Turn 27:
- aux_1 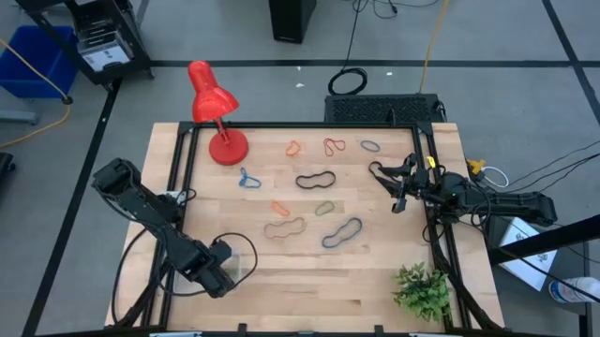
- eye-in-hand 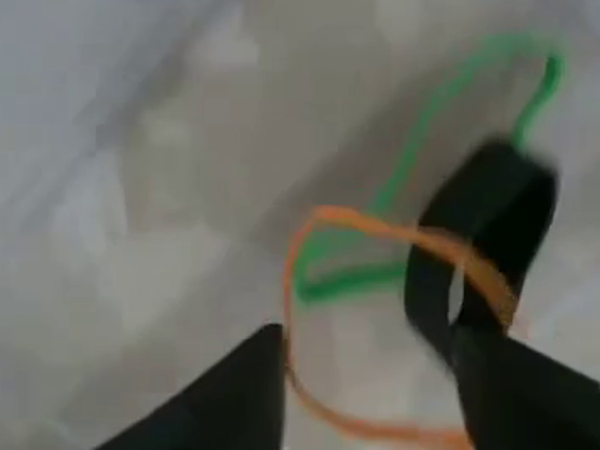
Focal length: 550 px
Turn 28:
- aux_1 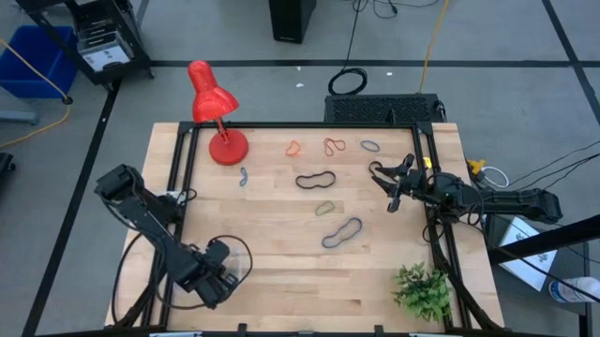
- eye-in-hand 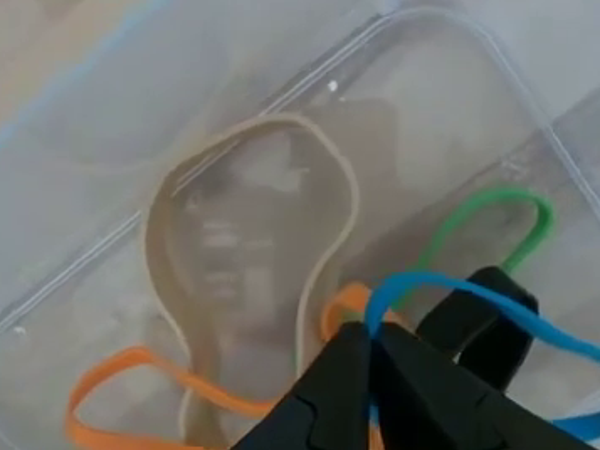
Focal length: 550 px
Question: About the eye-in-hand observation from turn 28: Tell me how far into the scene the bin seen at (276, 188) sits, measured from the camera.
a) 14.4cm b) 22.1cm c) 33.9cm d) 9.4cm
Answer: a

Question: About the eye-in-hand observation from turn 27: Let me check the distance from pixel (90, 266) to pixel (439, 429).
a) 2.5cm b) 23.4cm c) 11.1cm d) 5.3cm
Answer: c

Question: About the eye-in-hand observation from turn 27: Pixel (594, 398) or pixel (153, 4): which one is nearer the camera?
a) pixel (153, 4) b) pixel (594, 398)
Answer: b

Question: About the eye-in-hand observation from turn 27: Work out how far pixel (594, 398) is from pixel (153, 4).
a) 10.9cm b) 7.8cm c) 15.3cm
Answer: a

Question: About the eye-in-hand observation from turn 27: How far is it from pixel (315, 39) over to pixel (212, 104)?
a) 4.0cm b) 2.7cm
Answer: b

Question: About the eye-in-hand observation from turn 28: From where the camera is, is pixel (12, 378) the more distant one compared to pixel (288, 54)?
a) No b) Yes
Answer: b

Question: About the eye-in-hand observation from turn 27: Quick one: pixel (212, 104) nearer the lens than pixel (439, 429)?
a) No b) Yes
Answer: b

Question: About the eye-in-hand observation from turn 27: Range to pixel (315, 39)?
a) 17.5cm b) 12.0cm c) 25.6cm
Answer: b

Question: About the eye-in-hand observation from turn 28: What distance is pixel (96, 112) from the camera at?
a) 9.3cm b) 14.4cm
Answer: b

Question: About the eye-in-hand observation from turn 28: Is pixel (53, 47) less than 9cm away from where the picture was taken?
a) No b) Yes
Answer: a

